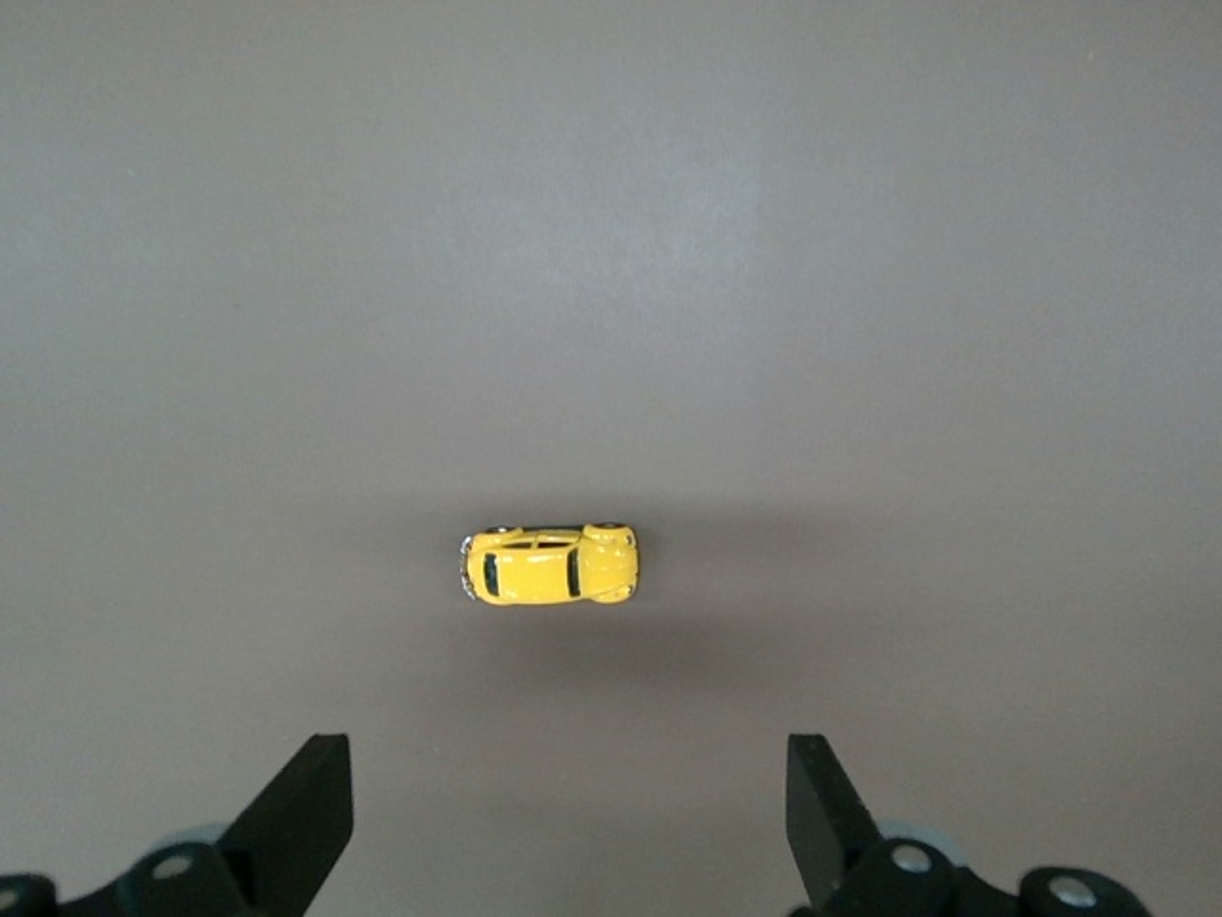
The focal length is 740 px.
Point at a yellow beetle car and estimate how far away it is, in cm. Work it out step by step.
Location: (545, 564)
Opposite edges: (463, 566), (636, 562)
Apparent size = sqrt((636 - 463)**2 + (566 - 562)**2) = 173 px
Actual size ~ 10.7 cm
Depth = focal length * actual size / apparent size = 740 * 10.7 / 173 = 45.8 cm
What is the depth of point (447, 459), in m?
0.463
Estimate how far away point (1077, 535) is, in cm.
45.5
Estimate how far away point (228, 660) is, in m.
0.490
